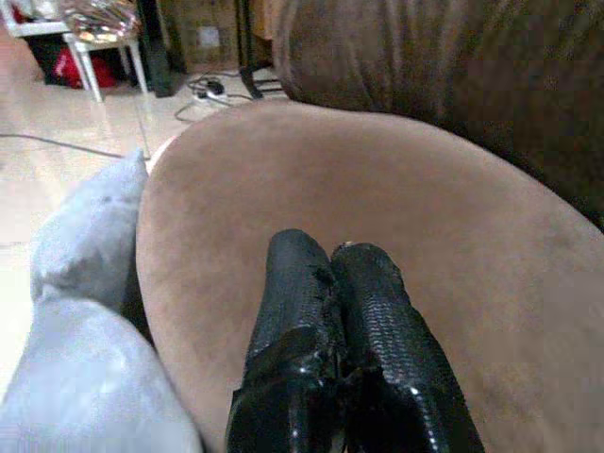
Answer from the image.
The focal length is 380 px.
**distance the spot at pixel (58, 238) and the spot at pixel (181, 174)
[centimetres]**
About 15.0 centimetres.

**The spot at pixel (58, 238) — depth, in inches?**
Estimated at 16.6 inches.

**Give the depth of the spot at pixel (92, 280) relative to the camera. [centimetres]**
Around 41.2 centimetres.

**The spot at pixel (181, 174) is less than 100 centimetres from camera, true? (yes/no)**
yes

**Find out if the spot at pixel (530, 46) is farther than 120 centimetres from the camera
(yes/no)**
no

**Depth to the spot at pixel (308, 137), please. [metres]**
Maybe 0.517 metres.

